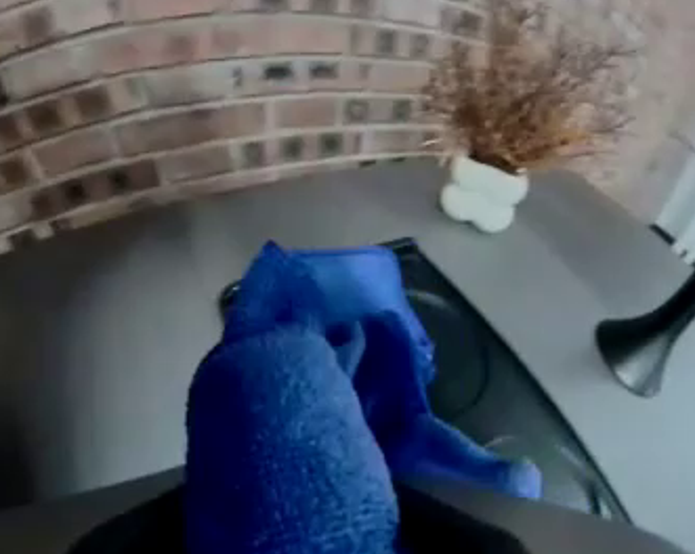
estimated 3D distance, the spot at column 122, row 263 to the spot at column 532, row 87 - 44.2 cm
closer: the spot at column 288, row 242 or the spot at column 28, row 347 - The spot at column 28, row 347
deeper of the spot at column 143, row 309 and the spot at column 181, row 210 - The spot at column 181, row 210
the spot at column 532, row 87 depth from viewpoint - 26.9 cm
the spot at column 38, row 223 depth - 36.3 cm
